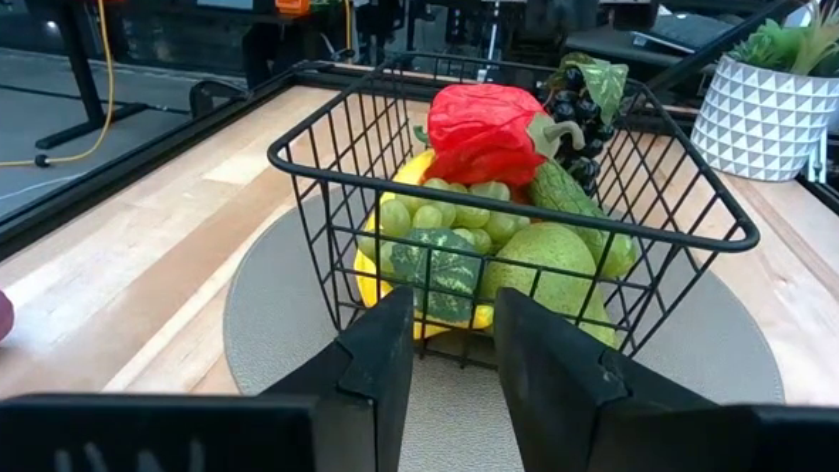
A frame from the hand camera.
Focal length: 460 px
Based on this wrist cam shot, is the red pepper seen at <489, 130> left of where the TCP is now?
No
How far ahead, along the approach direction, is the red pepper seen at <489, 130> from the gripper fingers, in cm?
21.2 cm
